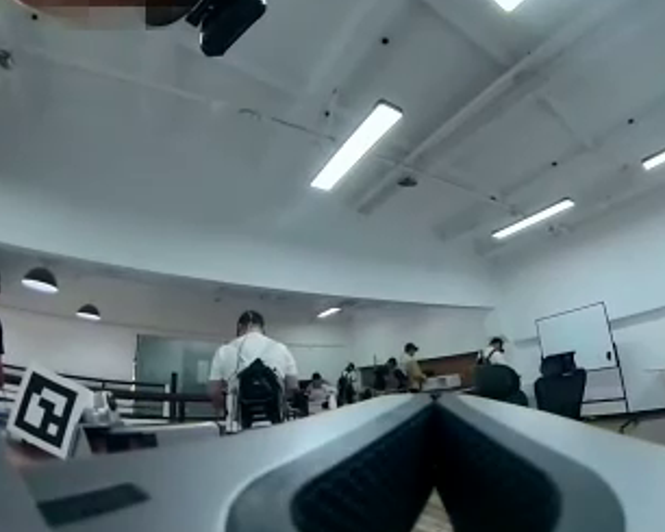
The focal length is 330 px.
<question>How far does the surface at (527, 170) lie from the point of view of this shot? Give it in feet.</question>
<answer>Approximately 12.0 ft.</answer>
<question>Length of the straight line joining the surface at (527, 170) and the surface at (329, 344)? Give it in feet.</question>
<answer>Approximately 18.4 ft.</answer>
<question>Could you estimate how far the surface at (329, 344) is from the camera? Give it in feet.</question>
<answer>Approximately 24.9 ft.</answer>
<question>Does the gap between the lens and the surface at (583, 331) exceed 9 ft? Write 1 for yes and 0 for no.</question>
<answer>1</answer>
